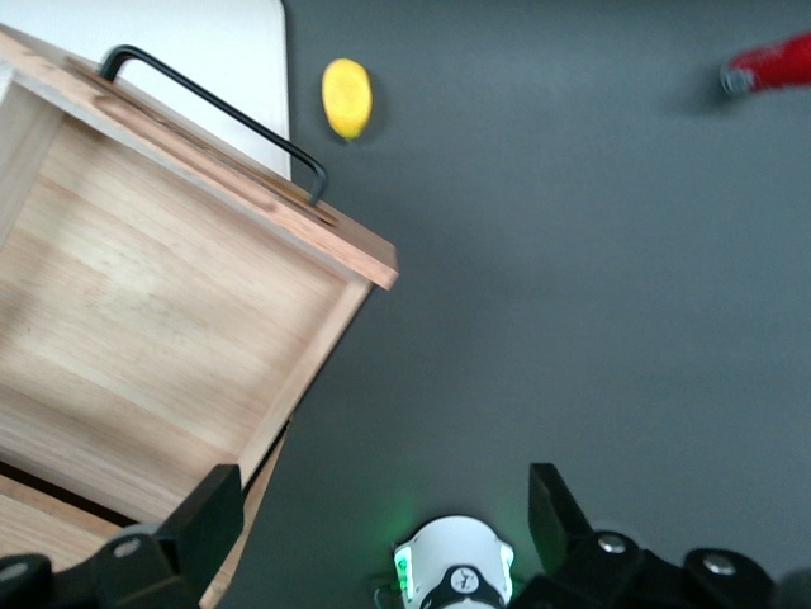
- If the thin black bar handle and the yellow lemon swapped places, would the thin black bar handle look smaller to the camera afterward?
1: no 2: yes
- 2
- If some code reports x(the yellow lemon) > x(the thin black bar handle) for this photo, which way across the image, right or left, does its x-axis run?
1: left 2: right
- 2
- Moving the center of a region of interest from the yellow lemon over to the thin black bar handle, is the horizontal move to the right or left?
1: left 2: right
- 1
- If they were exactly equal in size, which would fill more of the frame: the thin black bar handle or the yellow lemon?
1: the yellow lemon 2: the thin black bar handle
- 2
